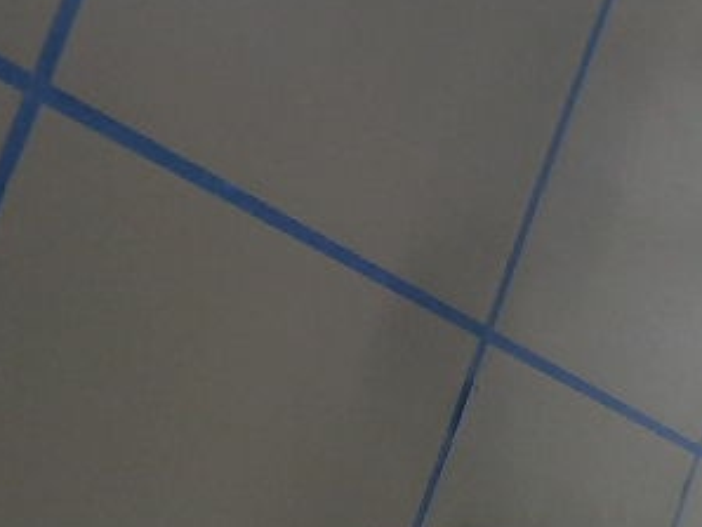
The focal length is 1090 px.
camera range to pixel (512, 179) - 0.772 metres.
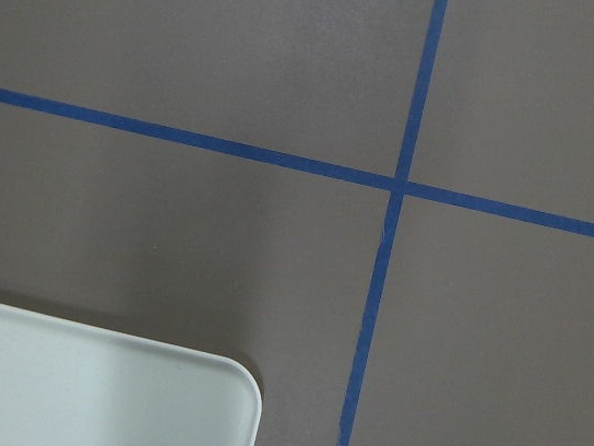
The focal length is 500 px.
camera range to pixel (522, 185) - 0.379 metres.
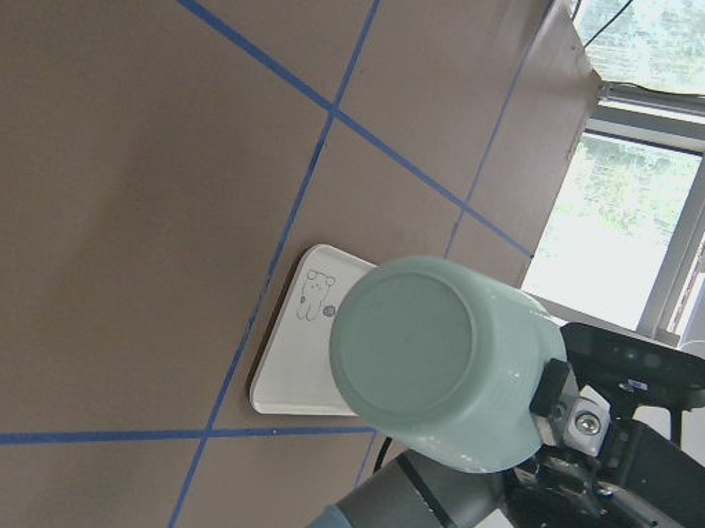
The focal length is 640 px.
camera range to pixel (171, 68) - 0.553 metres.
